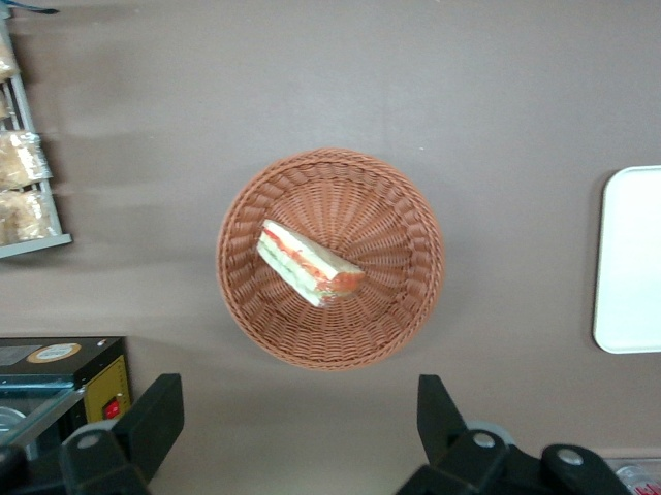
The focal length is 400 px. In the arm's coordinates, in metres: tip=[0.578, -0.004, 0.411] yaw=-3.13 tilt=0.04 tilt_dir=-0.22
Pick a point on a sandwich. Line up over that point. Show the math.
Sandwich: pixel (308, 262)
Going straight down, the gripper lands at: (332, 252)
Offset right in the image ≈ -0.027 m
Offset up in the image ≈ -0.006 m
Image right, in the arm's axes = (cos(yaw), sin(yaw)) = (cos(-3.13), sin(-3.13)) = (-1.000, -0.012)
Image up, in the arm's axes = (-sin(yaw), cos(yaw)) = (0.012, -1.000)
Move = offset right × image right + offset up × image up = -0.027 × (-1.000, -0.012) + (-0.006) × (0.012, -1.000) = (0.027, 0.006) m
Target = tip + move = (0.578, -0.004) + (0.027, 0.006) = (0.605, 0.002) m
Length of the move = √(0.027² + 0.006²) = 0.028 m
Lined up before the move (within 0.02 m)? 0.028 ≥ 0.02, so no
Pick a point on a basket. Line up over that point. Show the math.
Basket: pixel (356, 222)
Going straight down, the gripper lands at: (332, 252)
Offset right in the image ≈ 0.030 m
Offset up in the image ≈ 0.033 m
Image right, in the arm's axes = (cos(yaw), sin(yaw)) = (cos(-3.13), sin(-3.13)) = (-1.000, -0.012)
Image up, in the arm's axes = (-sin(yaw), cos(yaw)) = (0.012, -1.000)
Move = offset right × image right + offset up × image up = 0.030 × (-1.000, -0.012) + 0.033 × (0.012, -1.000) = (-0.030, -0.033) m
Target = tip + move = (0.578, -0.004) + (-0.030, -0.033) = (0.548, -0.037) m
Length of the move = √((-0.030)² + (-0.033)²) = 0.045 m
Lined up before the move (within 0.02 m)? 0.045 ≥ 0.02, so no
